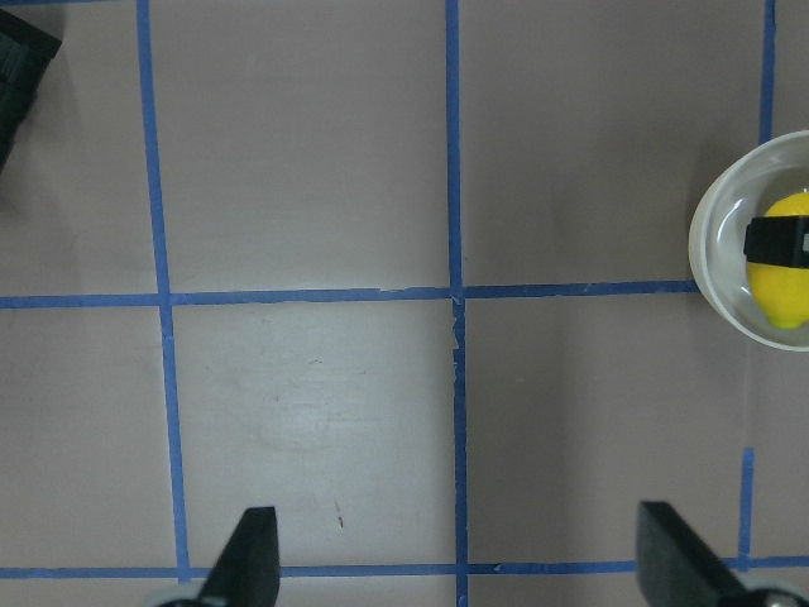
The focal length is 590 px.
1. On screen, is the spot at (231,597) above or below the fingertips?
below
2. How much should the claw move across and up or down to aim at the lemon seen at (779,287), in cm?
right 25.3 cm and up 4.1 cm
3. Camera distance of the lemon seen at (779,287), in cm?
42.1 cm
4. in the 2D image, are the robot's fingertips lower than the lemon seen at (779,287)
yes
